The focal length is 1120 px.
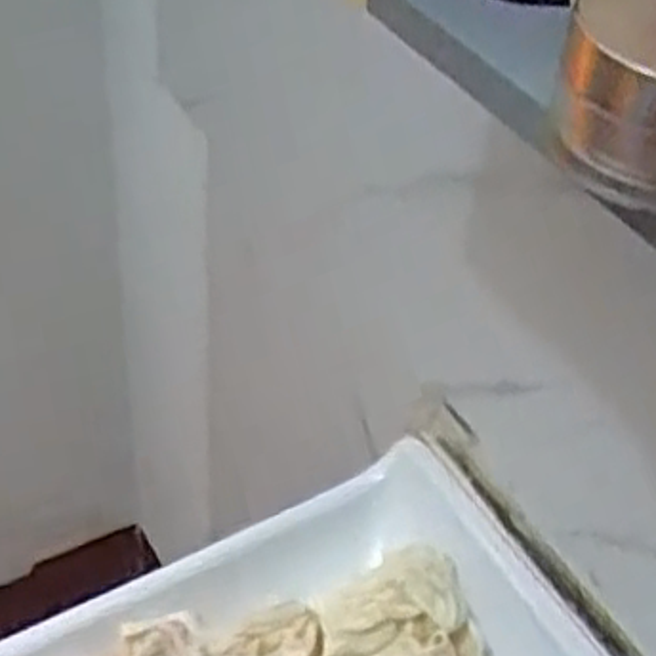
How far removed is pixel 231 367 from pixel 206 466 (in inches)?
6.36

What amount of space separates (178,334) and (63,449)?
0.237 metres

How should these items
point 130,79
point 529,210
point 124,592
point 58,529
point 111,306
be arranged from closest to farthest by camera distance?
point 529,210
point 124,592
point 130,79
point 111,306
point 58,529

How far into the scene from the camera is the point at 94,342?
1.303m

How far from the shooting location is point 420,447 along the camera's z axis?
0.664m

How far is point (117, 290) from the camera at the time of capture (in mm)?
1240

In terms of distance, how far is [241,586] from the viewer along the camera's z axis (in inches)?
24.38

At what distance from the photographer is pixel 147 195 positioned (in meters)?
1.112

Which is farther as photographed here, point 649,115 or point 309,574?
point 309,574

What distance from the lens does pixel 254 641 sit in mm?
581

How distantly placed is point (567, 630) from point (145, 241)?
0.698 metres

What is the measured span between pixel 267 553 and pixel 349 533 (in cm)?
4.8

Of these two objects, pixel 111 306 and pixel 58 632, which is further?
pixel 111 306

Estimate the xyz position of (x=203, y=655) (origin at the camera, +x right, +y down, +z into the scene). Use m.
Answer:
(-0.062, 0.160, 0.565)

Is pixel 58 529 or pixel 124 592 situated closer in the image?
pixel 124 592

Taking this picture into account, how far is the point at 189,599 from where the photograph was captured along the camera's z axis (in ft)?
2.011

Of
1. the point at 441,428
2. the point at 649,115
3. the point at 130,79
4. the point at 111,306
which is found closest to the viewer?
the point at 649,115

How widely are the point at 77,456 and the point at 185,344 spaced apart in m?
0.234

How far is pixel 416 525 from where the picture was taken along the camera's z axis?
639 mm

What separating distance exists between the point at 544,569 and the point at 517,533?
0.076 ft

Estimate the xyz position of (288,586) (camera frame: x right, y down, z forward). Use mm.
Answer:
(-22, 140, 625)

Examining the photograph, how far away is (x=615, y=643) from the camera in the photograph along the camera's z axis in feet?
1.937

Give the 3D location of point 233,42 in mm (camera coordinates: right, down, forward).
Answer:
(-73, -220, 843)
